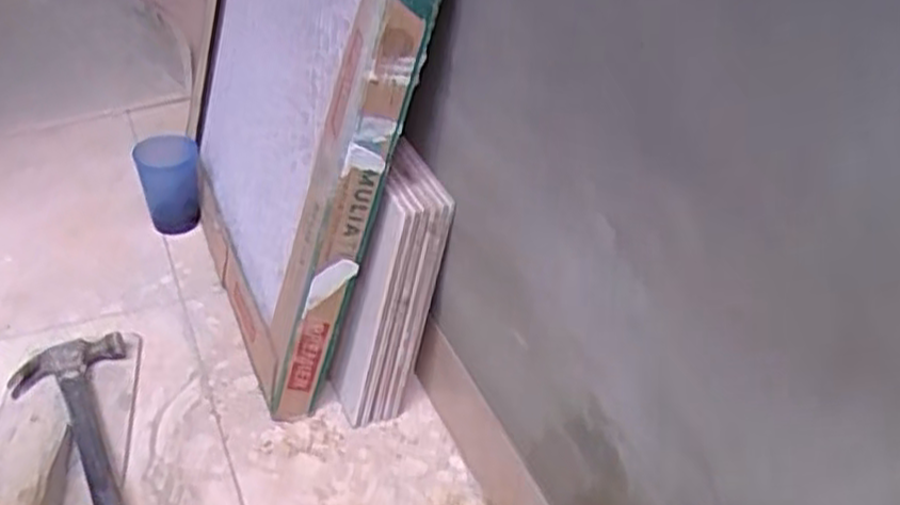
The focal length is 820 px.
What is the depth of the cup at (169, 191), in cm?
101.2
